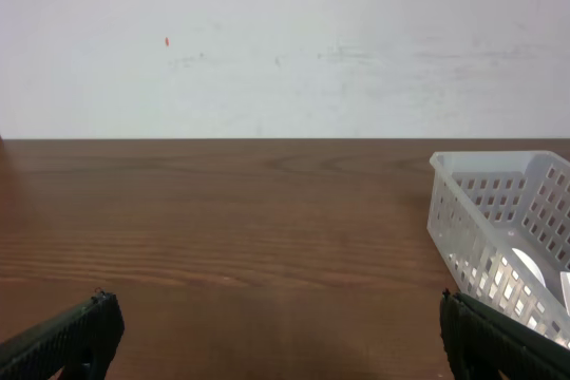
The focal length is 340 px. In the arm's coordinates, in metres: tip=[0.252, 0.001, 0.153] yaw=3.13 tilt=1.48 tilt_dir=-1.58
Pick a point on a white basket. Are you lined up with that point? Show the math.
White basket: at (507, 215)
Going straight down, the gripper lands: below the picture
Offset right in the picture ~ 0.255 m
Offset up in the picture ~ 0.247 m
Picture right, in the arm's axes = (cos(yaw), sin(yaw)) = (cos(3.13), sin(3.13)) = (-1.000, 0.012)
Picture up, in the arm's axes = (-sin(yaw), cos(yaw)) = (-0.012, -1.000)
Move = offset right * picture right + offset up * picture up = 0.255 * (-1.000, 0.012) + 0.247 * (-0.012, -1.000) = (-0.258, -0.244) m
New position = tip + move = (0.252, 0.001) + (-0.258, -0.244) = (-0.006, -0.243) m
Length of the move = sqrt((-0.258)**2 + (-0.244)**2) = 0.355 m
Lined up (within 0.02 m)? 0.355 >= 0.02, so no
